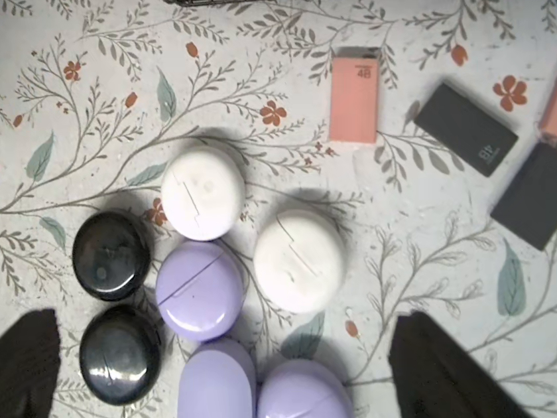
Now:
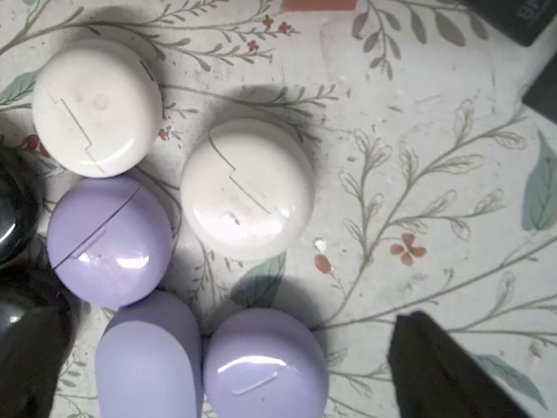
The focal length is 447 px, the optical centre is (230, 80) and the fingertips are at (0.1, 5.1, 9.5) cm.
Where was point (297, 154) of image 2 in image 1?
[336, 238]
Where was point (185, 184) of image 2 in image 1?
[257, 251]
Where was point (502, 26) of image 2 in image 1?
[471, 162]
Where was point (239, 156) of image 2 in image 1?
[297, 231]
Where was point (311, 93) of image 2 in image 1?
[346, 197]
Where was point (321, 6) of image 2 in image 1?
[353, 139]
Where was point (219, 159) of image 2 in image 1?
[283, 232]
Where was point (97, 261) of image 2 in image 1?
[191, 300]
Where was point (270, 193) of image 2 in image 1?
[317, 261]
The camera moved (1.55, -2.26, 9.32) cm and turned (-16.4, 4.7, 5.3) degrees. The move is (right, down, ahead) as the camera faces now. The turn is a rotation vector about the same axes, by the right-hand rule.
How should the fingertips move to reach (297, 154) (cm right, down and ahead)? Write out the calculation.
In image 1: (336, 238)
Lens distortion: small, but non-square pixels can throw off triangulation
Estimated depth ≈ 16.0 cm
Right of the camera = (x - centre x) * depth / focal length = (297 - 230) * 16.0 / 447 = 2.4 cm
Down from the camera = (y - centre y) * depth / focal length = (154 - 80) * 16.0 / 447 = 2.6 cm
Offset = (right, down, depth) - fingertips = (2.4, 2.6, 16.0) - (0.1, 5.1, 9.5) = (2.3, -2.5, 6.5) cm
Between the fingers? no
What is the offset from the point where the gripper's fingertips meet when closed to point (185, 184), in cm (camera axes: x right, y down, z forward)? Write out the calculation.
In image 1: (257, 251)
Lens distortion: small, but non-square pixels can throw off triangulation
Estimated depth ≈ 16.4 cm
Right of the camera ≈ -1.6 cm
Down from the camera ≈ 3.5 cm
Offset = (right, down, depth) - fingertips = (-1.6, 3.5, 16.4) - (0.1, 5.1, 9.5) = (-1.7, -1.6, 6.9) cm
Between the fingers? no
